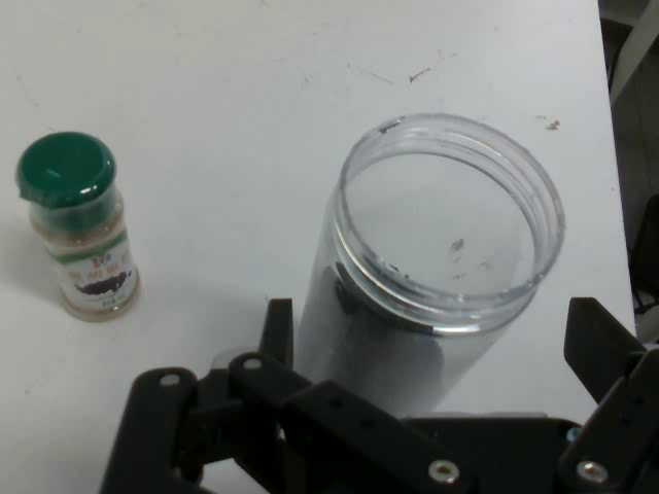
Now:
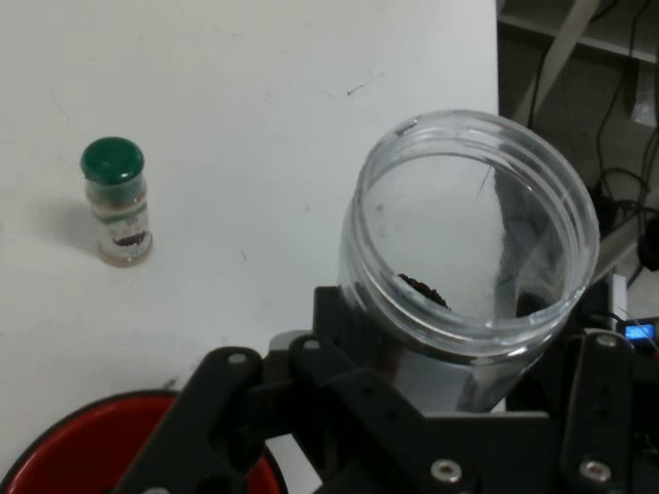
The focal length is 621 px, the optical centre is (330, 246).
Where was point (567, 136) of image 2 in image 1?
[641, 139]
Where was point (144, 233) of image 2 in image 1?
[124, 274]
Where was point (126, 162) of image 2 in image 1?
[86, 170]
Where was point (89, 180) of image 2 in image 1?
[28, 201]
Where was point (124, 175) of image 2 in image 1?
[83, 191]
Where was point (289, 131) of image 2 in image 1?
[333, 128]
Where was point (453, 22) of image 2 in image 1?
out of view
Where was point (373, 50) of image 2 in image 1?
[441, 24]
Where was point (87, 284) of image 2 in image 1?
[44, 347]
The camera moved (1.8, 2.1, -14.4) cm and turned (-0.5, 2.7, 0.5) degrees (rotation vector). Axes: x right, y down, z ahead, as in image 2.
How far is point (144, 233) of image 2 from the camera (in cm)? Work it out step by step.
Match in image 1: (124, 274)
Lens distortion: small
With the camera's turn undone = (124, 274) rotated by (0.5, -2.7, -0.5) degrees = (91, 271)
Parallax in x = 91 − 144 = -53 px
Pixels from centre = 91 − 330 = -239 px
Depth = (focal length × move right − pixels from centre × move ahead) / parallax = (621 × 1.8 − (-239) × (-14.4)) / (-53) = (1117.8 − 3441.6) / (-53) = -2323.8 / (-53) = 43.8 cm
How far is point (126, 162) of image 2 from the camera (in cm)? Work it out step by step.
Match in image 1: (86, 170)
Lens distortion: small
With the camera's turn undone = (86, 170) rotated by (0.5, -2.7, -0.5) degrees = (51, 165)
Parallax in x = 51 − 126 = -75 px
Pixels from centre = 51 − 330 = -279 px
Depth = (focal length × move right − pixels from centre × move ahead) / parallax = (621 × 1.8 − (-279) × (-14.4)) / (-75) = (1117.8 − 4017.6) / (-75) = -2899.8 / (-75) = 38.7 cm
